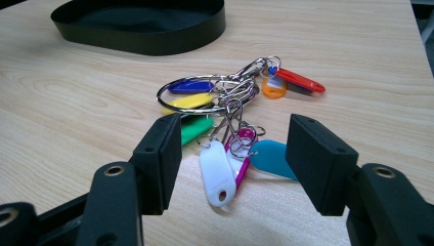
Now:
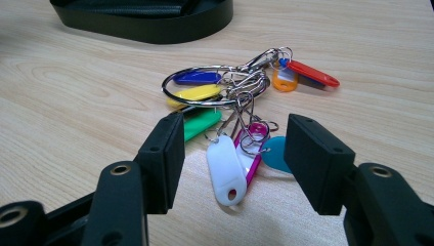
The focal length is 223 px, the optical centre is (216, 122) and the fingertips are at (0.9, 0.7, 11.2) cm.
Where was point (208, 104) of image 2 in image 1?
[200, 111]
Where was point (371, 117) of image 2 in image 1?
[355, 120]
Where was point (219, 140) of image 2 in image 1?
[211, 145]
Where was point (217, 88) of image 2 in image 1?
[209, 96]
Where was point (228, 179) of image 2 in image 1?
[219, 182]
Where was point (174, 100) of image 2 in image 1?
[168, 108]
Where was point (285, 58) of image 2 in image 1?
[273, 67]
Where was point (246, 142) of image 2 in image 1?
[235, 147]
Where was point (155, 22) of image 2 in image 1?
[150, 35]
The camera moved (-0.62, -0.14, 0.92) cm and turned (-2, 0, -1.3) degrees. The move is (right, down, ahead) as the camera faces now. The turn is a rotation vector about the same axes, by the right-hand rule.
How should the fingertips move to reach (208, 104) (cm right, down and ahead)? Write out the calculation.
In image 1: (200, 111)
Lens distortion: small
With the camera's turn undone = (200, 111) rotated by (2, 0, 1.3) degrees = (200, 103)
Parallax in x = 200 - 208 = -8 px, too small to triangulate
Depth by eye: about 14.8 cm
Right of the camera = (x - centre x) * depth / focal length = (208 - 216) * 14.8 / 223 = -0.5 cm
Down from the camera = (y - centre y) * depth / focal length = (104 - 122) * 14.8 / 223 = -1.2 cm
Offset = (right, down, depth) - fingertips = (-0.5, -1.2, 14.8) - (0.9, 0.7, 11.2) = (-1.4, -1.9, 3.6) cm
Between the fingers? no
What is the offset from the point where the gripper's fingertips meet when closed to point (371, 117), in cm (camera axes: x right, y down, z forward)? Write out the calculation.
In image 1: (355, 120)
Lens distortion: small
With the camera's turn undone = (355, 120) rotated by (2, 0, 1.3) degrees = (355, 115)
Parallax in x = 355 - 371 = -16 px
Pixels from centre = 355 - 216 = 139 px
Depth = (focal length * move right - pixels from centre * move ahead) / parallax = (223 * (-0.62) - 139 * 0.92) / (-16) = (-138.26 - 127.88) / (-16) = -266.14 / (-16) = 16.6 cm
Right of the camera = (x - centre x) * depth / focal length = (371 - 216) * 16.6 / 223 = 11.5 cm
Down from the camera = (y - centre y) * depth / focal length = (117 - 122) * 16.6 / 223 = -0.4 cm
Offset = (right, down, depth) - fingertips = (11.5, -0.4, 16.6) - (0.9, 0.7, 11.2) = (10.6, -1.1, 5.4) cm
Between the fingers? no
